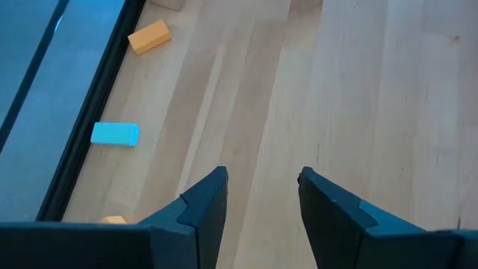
1. Please say if the small orange wooden block seen at (153, 34) is on the left or right of the tool.
Horizontally, the small orange wooden block seen at (153, 34) is offset from the gripper to the left.
2. Tell me the up/down offset of the small orange wooden block seen at (153, 34) relative to the end effector's line of sight in the wrist image.
Measured in the wrist cam image, the small orange wooden block seen at (153, 34)'s vertical distance from the end effector's aim line is 7.8 centimetres up.
3. Along the approach vector, what's the offset from the TCP to the small orange wooden block seen at (153, 34)?
Moving straight along its axis, the tool tip reaches the level of the small orange wooden block seen at (153, 34) after 30.9 centimetres.
